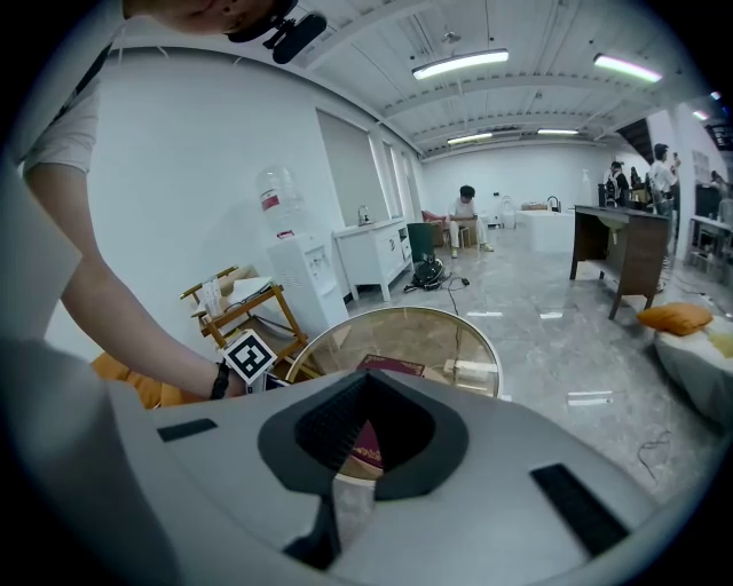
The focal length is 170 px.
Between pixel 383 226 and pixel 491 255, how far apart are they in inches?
76.34

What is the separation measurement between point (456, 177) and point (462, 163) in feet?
1.70

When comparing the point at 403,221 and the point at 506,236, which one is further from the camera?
the point at 506,236

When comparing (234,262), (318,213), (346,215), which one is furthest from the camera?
(346,215)

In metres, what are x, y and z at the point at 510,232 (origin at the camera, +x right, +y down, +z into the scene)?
(3.732, -1.402, 3.784)

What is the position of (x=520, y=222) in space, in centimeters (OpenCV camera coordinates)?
(307.9, -128.9, 277.8)

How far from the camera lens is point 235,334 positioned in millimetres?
848

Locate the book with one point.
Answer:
[388,366]

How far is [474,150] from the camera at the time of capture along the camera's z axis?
155.71 inches

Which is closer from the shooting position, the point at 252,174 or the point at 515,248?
the point at 252,174

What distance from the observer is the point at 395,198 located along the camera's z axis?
346.4 centimetres

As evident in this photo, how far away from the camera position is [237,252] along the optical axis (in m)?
1.04

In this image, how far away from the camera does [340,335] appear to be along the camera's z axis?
0.69 metres

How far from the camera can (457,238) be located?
2.73 meters

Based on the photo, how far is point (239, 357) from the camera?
0.714 ft

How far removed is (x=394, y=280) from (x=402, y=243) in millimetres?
520

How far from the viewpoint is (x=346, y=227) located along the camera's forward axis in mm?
2118

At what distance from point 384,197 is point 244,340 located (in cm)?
348.1
